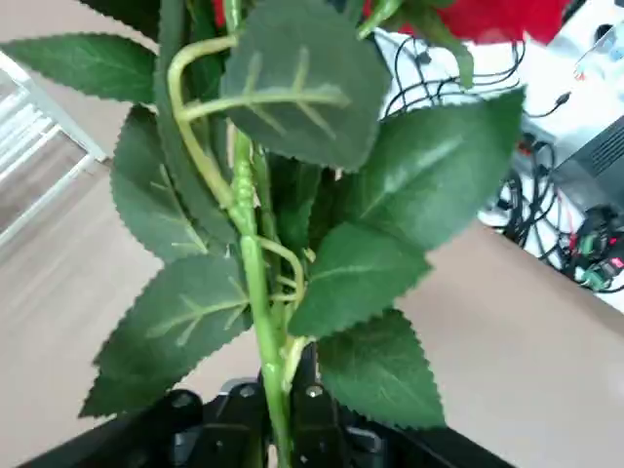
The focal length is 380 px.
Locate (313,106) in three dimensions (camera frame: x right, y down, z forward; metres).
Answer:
(0.000, -0.026, 0.073)

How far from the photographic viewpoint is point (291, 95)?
73mm

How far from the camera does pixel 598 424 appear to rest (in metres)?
0.48

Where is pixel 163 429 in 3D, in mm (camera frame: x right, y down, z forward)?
(-38, 48, 94)

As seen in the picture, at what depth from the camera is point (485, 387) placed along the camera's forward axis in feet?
1.60

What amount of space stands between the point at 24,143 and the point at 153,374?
60.0 centimetres

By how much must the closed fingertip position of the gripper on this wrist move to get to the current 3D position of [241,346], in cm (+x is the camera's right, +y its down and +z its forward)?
(-8.4, 8.6, 32.6)

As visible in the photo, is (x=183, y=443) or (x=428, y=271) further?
(x=183, y=443)

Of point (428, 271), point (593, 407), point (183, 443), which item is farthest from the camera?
point (593, 407)

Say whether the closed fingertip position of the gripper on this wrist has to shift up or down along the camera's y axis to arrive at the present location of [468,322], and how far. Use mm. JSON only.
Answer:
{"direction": "down", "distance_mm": 62}

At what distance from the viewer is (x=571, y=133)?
609 millimetres

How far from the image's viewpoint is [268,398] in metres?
0.11

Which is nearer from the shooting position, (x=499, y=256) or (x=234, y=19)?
(x=234, y=19)

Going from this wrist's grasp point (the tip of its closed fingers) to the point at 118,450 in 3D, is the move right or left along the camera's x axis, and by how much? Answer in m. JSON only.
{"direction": "left", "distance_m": 0.036}

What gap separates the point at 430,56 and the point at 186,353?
67.3cm

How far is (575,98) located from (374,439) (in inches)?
28.94

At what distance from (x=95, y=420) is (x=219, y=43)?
0.51 metres

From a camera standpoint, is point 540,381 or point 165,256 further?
point 540,381

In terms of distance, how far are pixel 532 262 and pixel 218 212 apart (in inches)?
22.05

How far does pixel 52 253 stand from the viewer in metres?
0.50

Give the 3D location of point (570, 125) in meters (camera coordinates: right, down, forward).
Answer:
(0.420, -0.187, 0.613)

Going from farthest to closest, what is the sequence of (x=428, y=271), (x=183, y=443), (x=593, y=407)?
(x=593, y=407) → (x=183, y=443) → (x=428, y=271)

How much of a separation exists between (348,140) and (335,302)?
3.4 cm

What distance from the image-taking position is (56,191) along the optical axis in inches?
20.40

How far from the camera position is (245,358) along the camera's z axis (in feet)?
1.57

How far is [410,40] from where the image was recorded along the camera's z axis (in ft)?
2.08

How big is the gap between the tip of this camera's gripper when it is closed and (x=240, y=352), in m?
0.35
